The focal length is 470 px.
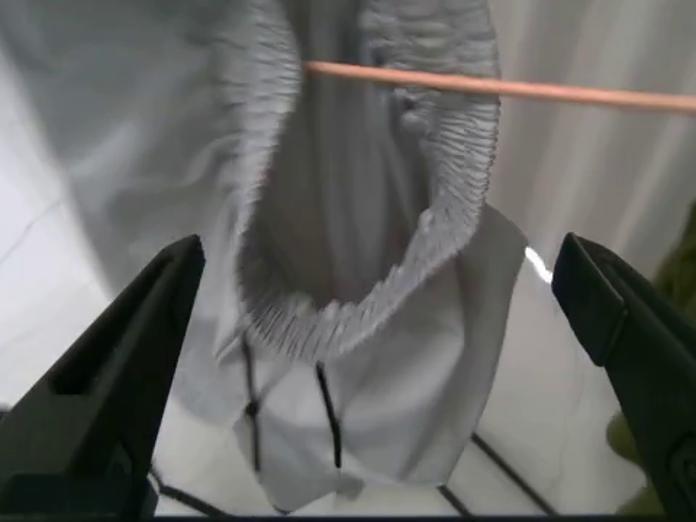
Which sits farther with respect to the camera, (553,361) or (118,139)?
(553,361)

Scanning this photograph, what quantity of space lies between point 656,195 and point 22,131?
2550 mm

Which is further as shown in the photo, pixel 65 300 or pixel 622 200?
pixel 65 300

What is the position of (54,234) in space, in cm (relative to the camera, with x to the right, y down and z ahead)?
(-107.0, -9.8, 168.4)

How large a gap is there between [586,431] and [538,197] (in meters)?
0.664

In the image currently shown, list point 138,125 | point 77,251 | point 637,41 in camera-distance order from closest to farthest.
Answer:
1. point 138,125
2. point 637,41
3. point 77,251

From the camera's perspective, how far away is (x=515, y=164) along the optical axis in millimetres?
1373

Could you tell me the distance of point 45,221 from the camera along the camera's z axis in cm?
173.5

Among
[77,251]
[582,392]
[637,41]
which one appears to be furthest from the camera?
[77,251]

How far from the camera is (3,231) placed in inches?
66.87

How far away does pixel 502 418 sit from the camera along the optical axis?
3.897 feet

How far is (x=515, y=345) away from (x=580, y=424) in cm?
25.6

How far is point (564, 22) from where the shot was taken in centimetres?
106.3

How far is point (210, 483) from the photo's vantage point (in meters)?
1.093

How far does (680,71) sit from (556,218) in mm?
521

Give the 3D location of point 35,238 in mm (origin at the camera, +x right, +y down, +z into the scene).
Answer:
(-1128, -81, 1667)

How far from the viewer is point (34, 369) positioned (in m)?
1.299

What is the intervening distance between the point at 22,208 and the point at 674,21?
210.6 centimetres

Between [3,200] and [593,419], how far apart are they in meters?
2.181

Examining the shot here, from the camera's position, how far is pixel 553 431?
3.805ft

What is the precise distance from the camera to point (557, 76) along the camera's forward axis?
1.147 metres

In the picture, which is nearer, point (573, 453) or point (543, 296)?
point (573, 453)

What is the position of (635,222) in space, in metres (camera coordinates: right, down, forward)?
(0.711, -0.095, 1.148)
